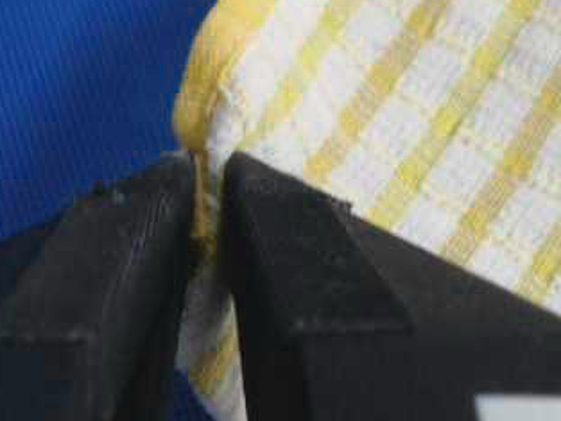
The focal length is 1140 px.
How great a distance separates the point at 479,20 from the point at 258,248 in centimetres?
9.7

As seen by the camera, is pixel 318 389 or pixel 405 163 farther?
pixel 405 163

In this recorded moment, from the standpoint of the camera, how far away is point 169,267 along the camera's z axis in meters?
0.14

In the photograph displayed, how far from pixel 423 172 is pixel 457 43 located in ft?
0.08

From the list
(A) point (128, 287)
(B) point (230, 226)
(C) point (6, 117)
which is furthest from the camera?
(C) point (6, 117)

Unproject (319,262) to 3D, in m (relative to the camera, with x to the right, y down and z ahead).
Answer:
(0.004, 0.005, 0.112)

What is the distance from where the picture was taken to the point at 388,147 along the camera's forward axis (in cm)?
19.3

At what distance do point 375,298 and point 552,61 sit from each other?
0.11 metres

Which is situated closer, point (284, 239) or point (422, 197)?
point (284, 239)

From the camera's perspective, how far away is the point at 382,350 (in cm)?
9.2

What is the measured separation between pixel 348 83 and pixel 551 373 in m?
0.11

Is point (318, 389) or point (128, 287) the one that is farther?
point (128, 287)

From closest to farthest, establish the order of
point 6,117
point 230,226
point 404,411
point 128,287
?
point 404,411
point 128,287
point 230,226
point 6,117

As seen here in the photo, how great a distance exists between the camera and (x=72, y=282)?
0.342 ft

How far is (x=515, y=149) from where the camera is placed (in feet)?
0.64

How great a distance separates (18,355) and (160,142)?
10.5 cm

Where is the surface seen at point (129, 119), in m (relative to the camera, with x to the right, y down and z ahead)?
(-0.026, -0.016, 0.192)

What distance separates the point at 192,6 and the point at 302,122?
3.1 cm

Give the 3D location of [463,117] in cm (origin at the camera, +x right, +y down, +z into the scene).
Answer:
(3.1, -1.6, 19.6)

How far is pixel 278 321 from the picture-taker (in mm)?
98

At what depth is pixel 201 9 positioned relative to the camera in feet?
0.65

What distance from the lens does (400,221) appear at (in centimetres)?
18.9

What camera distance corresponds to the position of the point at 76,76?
194 mm
